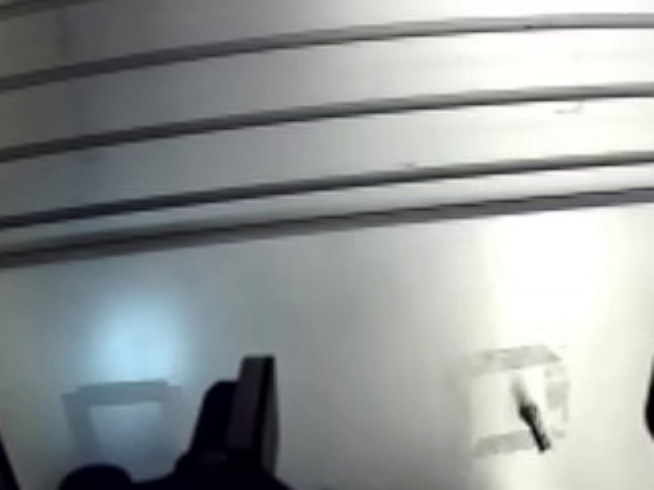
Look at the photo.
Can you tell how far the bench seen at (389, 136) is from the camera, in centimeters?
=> The camera is 51.7 cm from the bench seen at (389, 136).
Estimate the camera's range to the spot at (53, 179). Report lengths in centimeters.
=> Somewhere near 52.0 cm.
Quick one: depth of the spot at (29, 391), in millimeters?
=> It's 567 mm away.
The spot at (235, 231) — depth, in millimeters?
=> Its depth is about 533 mm.
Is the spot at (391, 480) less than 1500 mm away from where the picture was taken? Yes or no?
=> Yes
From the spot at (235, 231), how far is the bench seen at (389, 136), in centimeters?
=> It's about 12.3 cm.
